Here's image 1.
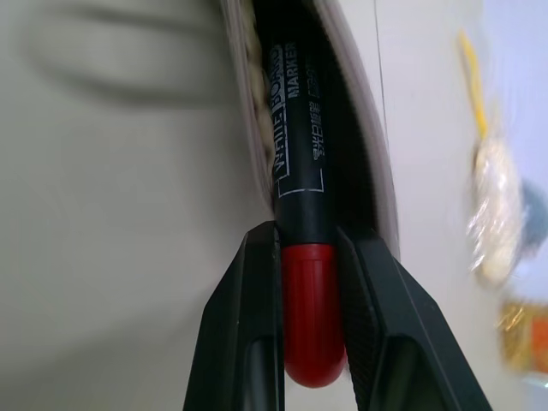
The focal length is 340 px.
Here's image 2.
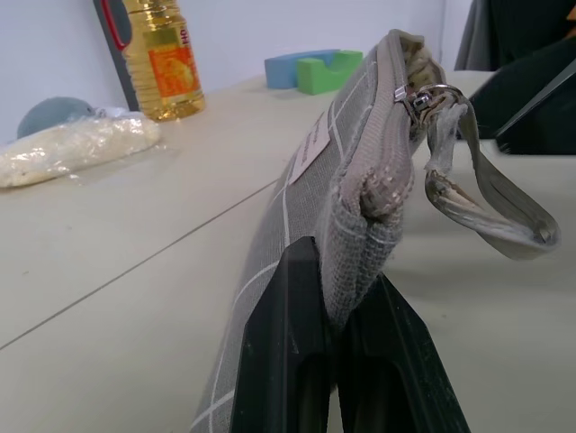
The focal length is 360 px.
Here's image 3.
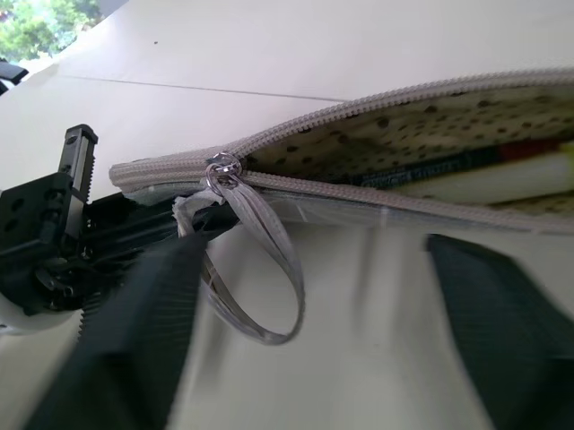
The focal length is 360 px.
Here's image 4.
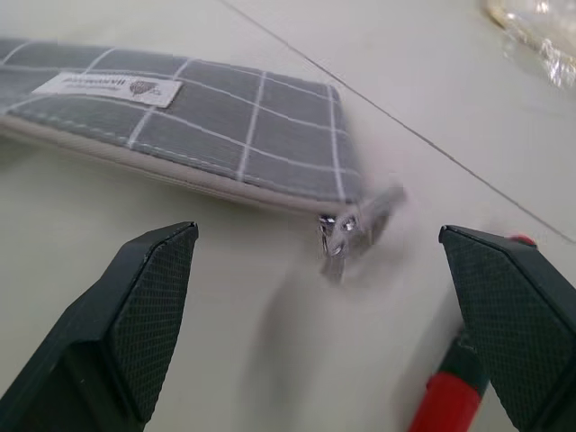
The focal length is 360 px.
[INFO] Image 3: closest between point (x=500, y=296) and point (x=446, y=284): point (x=500, y=296)
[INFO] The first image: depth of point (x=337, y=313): 8.2 cm
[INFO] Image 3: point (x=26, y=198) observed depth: 14.8 cm
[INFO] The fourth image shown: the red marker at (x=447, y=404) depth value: 12.9 cm
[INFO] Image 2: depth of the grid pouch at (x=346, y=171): 6.7 cm
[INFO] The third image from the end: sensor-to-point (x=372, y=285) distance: 6.8 cm
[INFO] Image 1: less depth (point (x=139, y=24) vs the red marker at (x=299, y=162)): the red marker at (x=299, y=162)
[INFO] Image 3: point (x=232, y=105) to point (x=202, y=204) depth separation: 18.1 cm
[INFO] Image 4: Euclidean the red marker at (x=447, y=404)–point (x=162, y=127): 15.0 cm
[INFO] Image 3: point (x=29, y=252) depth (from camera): 13.4 cm
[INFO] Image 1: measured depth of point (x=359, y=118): 9.2 cm
